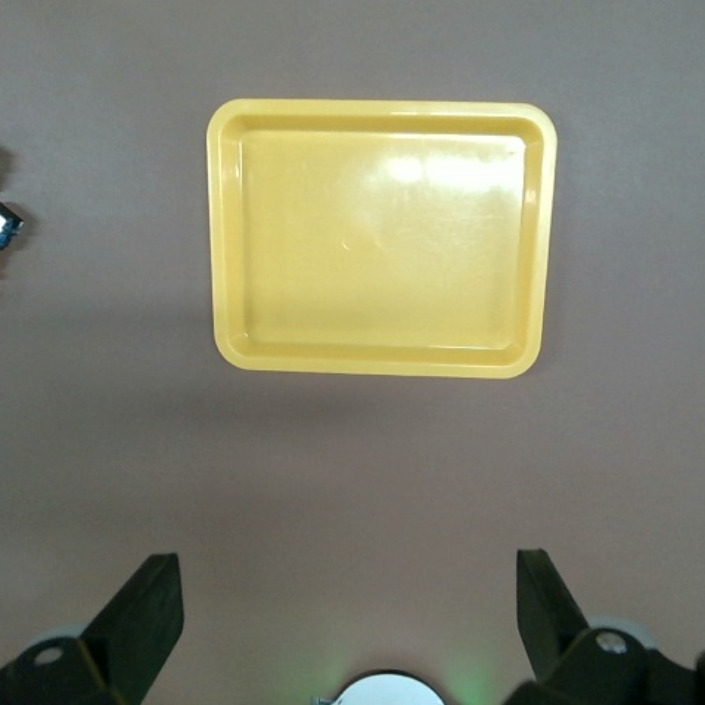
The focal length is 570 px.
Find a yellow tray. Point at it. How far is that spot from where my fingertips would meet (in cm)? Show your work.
Where the fingertips would meet: pixel (349, 561), depth ≈ 16.4 cm
Yellow tray: pixel (381, 229), depth ≈ 58.2 cm
Forward = object depth - fingertip depth = 58.2 - 16.4 = 41.8 cm
Right of the fingertips ≈ 0.5 cm
Down from the fingertips ≈ -18.6 cm
Straight-line distance = √(forward² + right² + down²) = √(41.8² + 0.5² + (-18.6)²) = 45.8 cm
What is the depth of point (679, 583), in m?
0.646
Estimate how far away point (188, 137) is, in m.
0.572
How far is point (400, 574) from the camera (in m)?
0.661
